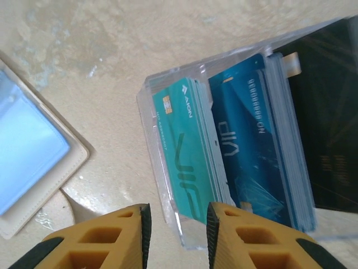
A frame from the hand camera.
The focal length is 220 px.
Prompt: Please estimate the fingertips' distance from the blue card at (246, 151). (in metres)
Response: 0.050 metres

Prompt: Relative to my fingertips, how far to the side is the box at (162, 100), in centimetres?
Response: 1.1 centimetres to the left

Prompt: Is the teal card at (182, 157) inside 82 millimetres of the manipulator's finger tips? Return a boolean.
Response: true

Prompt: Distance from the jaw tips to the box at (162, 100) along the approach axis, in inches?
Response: 2.7 inches

